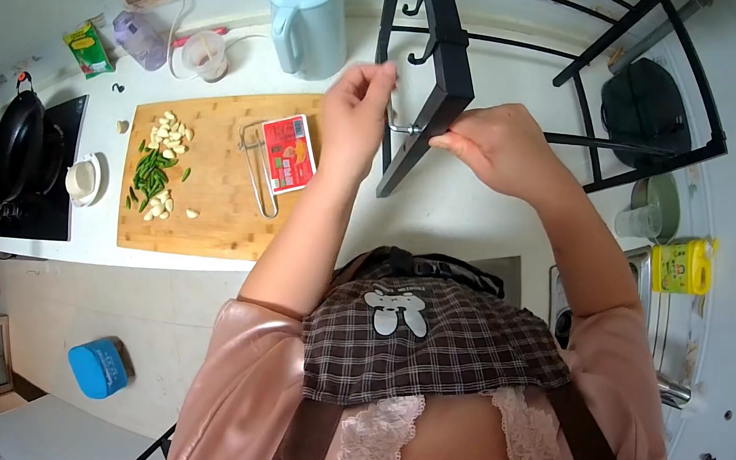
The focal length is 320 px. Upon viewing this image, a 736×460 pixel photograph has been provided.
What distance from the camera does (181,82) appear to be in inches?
24.63

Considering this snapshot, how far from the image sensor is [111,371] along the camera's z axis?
979 mm

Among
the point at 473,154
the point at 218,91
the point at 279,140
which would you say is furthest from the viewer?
the point at 218,91

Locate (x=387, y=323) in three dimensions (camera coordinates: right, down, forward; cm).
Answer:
(1.7, 8.4, 27.8)

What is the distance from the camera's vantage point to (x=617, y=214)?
0.674 metres

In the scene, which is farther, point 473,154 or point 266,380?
point 473,154

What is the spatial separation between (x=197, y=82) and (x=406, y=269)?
2.132 ft

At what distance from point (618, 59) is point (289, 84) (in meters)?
1.045

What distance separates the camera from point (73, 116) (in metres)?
0.540

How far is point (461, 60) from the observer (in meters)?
0.189

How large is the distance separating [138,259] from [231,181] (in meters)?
0.294

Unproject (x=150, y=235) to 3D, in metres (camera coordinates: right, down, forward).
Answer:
(-0.470, 0.022, 0.570)

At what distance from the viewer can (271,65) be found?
24.18 inches

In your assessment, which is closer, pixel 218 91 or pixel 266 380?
pixel 266 380

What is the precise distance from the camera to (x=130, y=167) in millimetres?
574

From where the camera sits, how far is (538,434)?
169 millimetres

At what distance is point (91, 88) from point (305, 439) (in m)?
1.015

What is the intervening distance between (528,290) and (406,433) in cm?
57.5

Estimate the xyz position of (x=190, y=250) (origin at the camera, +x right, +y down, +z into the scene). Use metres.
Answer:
(-0.364, 0.049, 0.578)

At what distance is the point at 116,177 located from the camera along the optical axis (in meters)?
0.582

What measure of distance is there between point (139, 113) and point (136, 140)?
69 mm

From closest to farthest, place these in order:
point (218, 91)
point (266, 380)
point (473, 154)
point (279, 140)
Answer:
point (266, 380)
point (473, 154)
point (279, 140)
point (218, 91)
